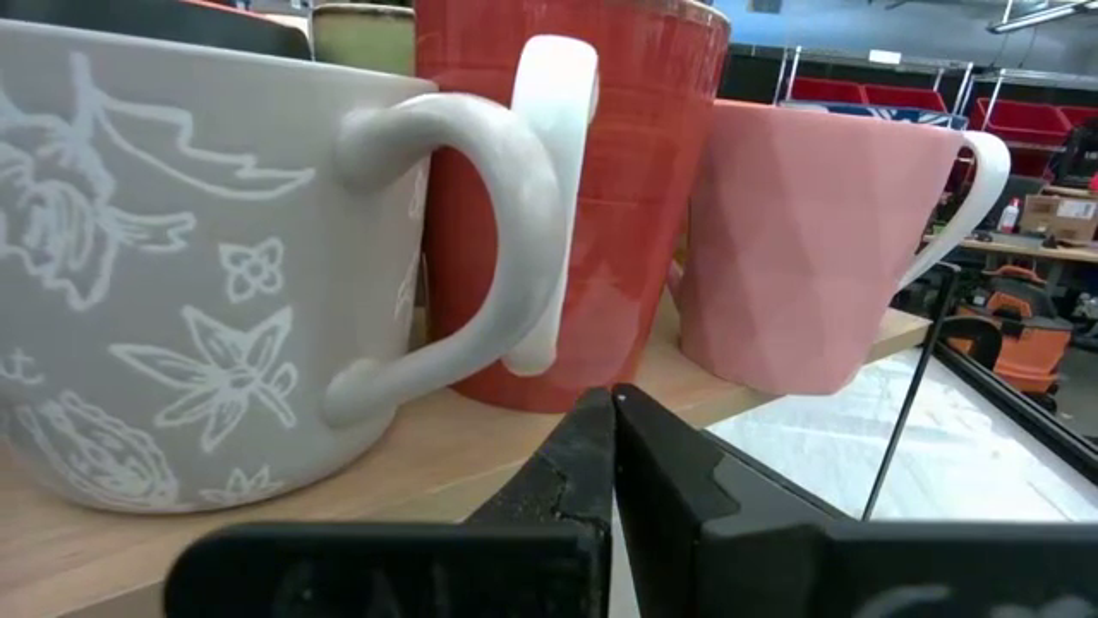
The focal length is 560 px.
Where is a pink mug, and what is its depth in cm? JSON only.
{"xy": [824, 241], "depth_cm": 18.3}
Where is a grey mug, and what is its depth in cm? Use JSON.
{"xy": [172, 327], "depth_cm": 9.4}
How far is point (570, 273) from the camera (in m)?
0.155
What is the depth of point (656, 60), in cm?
13.6
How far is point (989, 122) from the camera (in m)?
4.176
